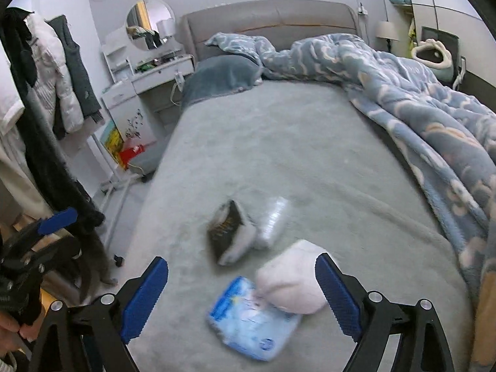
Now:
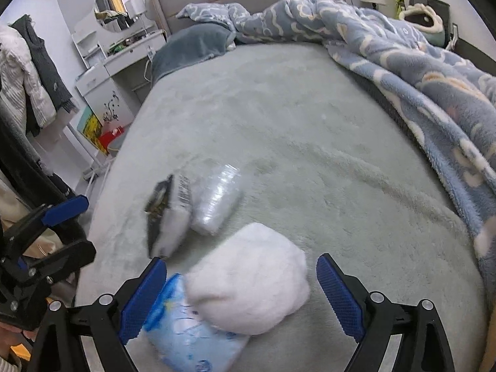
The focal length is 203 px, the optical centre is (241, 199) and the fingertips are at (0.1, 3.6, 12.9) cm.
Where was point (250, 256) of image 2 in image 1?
[307, 259]
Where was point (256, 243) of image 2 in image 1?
[308, 252]
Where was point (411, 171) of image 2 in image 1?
[412, 207]
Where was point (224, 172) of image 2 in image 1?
[278, 202]
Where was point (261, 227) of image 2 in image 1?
[308, 242]
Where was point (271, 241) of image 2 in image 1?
[317, 251]
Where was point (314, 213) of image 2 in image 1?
[340, 236]
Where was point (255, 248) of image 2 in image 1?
[309, 254]
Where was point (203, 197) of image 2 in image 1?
[263, 220]
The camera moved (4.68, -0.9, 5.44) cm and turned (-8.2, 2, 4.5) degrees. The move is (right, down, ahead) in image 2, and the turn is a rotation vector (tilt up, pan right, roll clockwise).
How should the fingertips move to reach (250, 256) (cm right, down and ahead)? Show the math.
Same point in image 1: (307, 259)
Lens distortion: too large to triangulate
Depth by eye ≈ 10.4 cm
Right of the camera = (x − centre x) × depth / focal length = (250 − 241) × 10.4 / 203 = 0.5 cm
Down from the camera = (y − centre y) × depth / focal length = (256 − 199) × 10.4 / 203 = 2.9 cm
From the fingertips = (right, down, depth) − fingertips = (0.5, 2.9, 10.4) − (0.1, 3.6, 12.9) = (0.4, -0.7, -2.5) cm
Would closing now pinch that exact spot? maybe
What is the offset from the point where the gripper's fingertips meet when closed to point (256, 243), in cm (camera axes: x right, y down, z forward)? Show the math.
Same point in image 1: (308, 252)
Lens distortion: too large to triangulate
Depth by eye ≈ 11.4 cm
Right of the camera = (x − centre x) × depth / focal length = (256 − 241) × 11.4 / 203 = 0.8 cm
Down from the camera = (y − centre y) × depth / focal length = (243 − 199) × 11.4 / 203 = 2.5 cm
From the fingertips = (right, down, depth) − fingertips = (0.8, 2.5, 11.4) − (0.1, 3.6, 12.9) = (0.7, -1.1, -1.5) cm
Would closing now pinch that exact spot? maybe
